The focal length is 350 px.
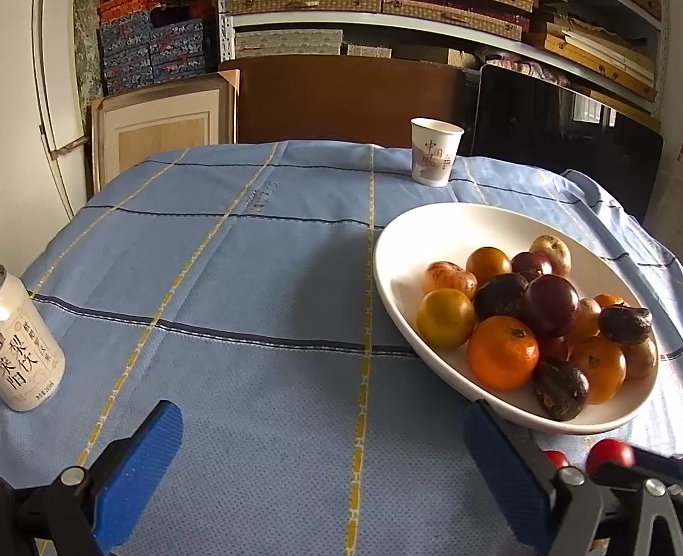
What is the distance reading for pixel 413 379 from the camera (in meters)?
0.205

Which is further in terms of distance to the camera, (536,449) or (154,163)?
(154,163)

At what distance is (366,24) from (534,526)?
134.0cm

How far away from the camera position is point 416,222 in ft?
0.978

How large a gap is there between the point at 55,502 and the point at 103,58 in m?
1.710

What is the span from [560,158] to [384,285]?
1.284 metres

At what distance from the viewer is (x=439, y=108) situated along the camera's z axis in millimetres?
1113

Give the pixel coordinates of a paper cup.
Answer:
(433, 152)

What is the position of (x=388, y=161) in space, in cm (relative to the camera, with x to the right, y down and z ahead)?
(7.5, -18.2, 51.4)

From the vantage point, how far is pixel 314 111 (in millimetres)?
1145

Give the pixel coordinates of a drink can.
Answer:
[9,340]

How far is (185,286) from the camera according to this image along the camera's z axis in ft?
0.861

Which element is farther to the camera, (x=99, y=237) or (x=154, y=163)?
(x=154, y=163)

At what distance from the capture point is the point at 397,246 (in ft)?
0.886

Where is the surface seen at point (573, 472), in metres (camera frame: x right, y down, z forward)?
(0.060, 0.047, 0.062)

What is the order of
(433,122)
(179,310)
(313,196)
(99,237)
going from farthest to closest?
(433,122) > (313,196) > (99,237) > (179,310)

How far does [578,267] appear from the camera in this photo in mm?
293

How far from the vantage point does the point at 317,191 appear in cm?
41.3

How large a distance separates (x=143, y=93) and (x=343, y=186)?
117.7cm
